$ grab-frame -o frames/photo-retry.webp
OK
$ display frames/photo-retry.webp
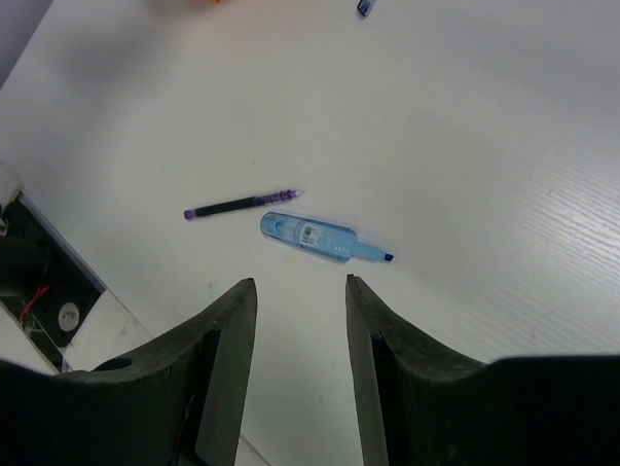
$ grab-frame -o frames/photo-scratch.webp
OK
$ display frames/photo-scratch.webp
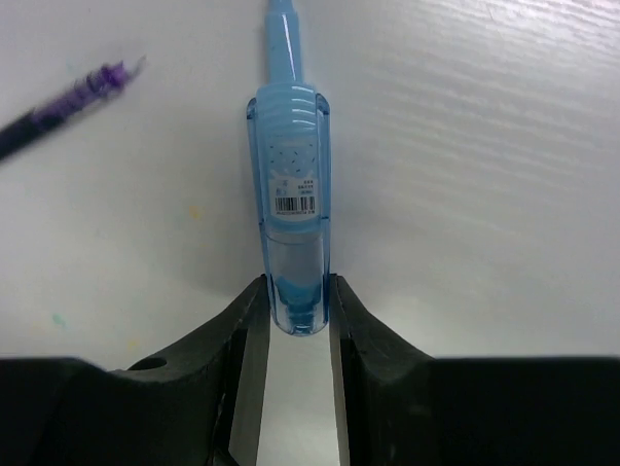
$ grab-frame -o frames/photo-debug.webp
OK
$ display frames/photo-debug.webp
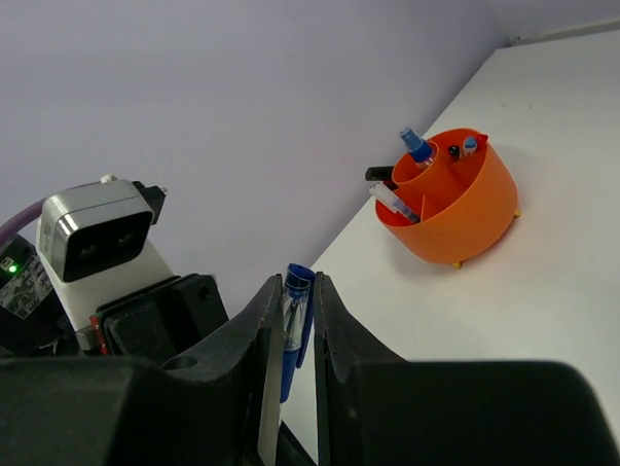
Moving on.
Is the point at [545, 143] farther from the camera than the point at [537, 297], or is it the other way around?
point at [545, 143]

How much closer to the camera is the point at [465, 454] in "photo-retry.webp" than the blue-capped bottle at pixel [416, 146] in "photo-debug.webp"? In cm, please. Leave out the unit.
39.5

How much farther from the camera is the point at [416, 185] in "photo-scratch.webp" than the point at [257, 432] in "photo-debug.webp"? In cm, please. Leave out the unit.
6.9

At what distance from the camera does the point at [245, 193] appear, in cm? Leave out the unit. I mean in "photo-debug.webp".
67.1

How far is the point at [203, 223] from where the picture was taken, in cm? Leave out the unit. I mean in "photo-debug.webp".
66.1

